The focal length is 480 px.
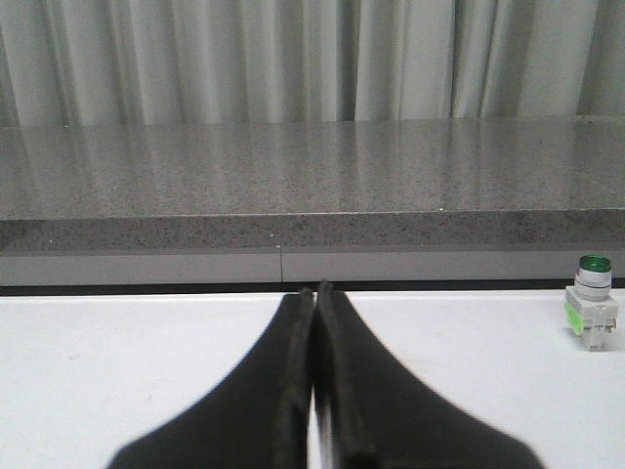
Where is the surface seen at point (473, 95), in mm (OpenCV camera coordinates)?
(356, -261, 1071)

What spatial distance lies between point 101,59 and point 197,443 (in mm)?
1197

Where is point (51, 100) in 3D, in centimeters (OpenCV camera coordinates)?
(-61.7, -26.5, 113.8)

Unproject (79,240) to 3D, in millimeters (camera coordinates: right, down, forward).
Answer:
(-259, 31, 535)

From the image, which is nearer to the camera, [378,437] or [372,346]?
[378,437]

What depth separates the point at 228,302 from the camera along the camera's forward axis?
1.764 feet

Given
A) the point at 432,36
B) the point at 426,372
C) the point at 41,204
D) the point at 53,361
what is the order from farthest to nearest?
the point at 432,36 → the point at 41,204 → the point at 53,361 → the point at 426,372

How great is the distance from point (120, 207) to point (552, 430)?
18.72 inches

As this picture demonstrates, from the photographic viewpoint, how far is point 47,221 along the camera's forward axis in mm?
527

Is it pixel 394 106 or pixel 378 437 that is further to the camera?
pixel 394 106

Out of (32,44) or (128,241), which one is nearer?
(128,241)

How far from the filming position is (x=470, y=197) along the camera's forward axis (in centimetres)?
54.7

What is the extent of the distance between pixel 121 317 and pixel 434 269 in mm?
347

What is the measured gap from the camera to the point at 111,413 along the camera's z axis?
1.249ft

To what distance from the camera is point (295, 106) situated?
1.13m

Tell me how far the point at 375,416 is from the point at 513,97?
1.20m

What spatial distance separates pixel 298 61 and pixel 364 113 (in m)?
0.19

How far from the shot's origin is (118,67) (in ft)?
3.66

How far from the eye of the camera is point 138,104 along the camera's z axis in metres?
1.14

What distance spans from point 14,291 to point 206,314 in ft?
0.81

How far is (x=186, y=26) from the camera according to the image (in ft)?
3.48

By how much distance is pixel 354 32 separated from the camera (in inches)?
41.73

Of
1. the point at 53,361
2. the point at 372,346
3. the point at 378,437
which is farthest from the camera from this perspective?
the point at 53,361
